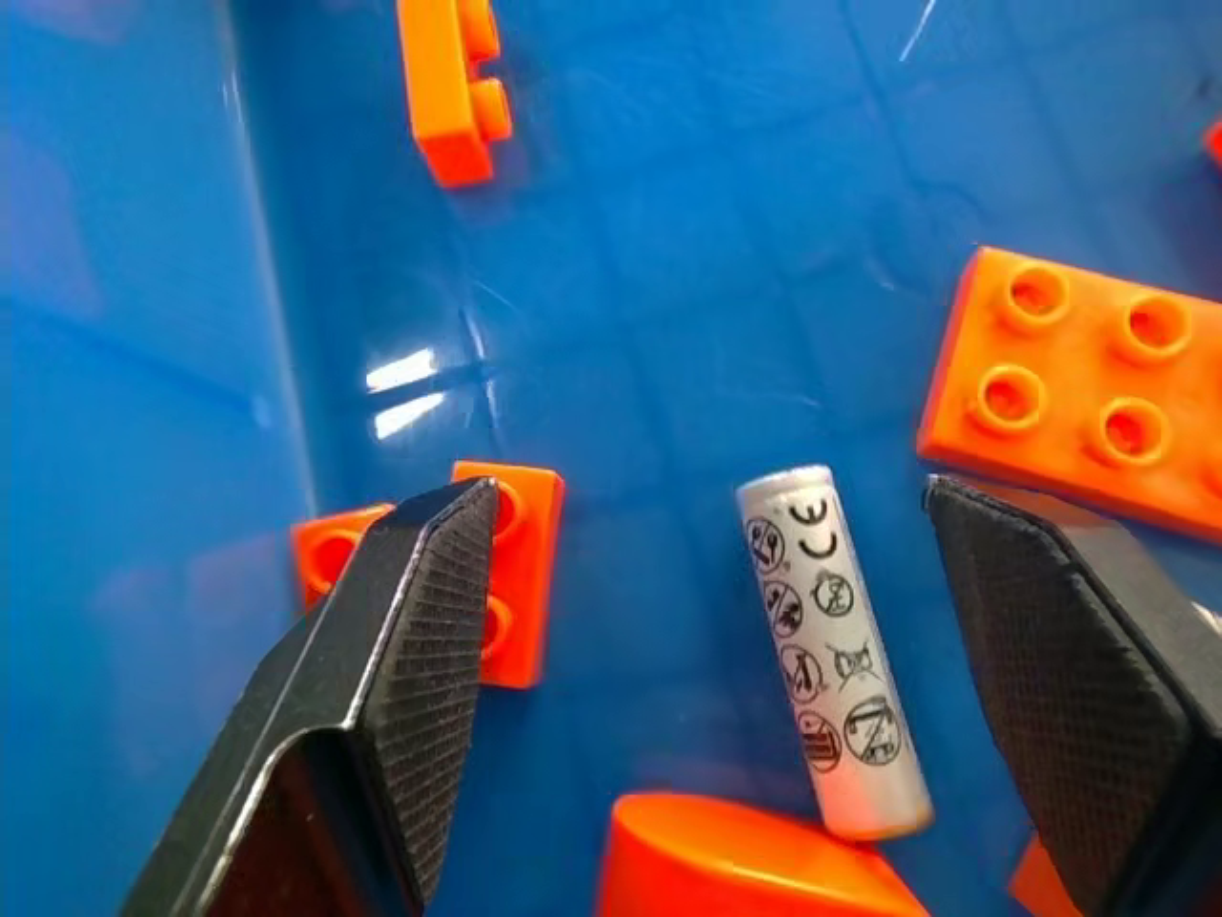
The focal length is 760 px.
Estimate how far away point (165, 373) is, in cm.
11.1
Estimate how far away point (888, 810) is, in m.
0.099
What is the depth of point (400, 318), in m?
0.137
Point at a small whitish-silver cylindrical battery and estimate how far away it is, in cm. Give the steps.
Pixel: (863, 765)
Edge pixels: (775, 473), (885, 837)
Size in pixels = √((885 − 775)² + (837 − 473)²) = 380 px
True size ≈ 5.1 cm
Depth = focal length × true size ÷ size in pixels = 760 × 5.1 ÷ 380 = 10.2 cm
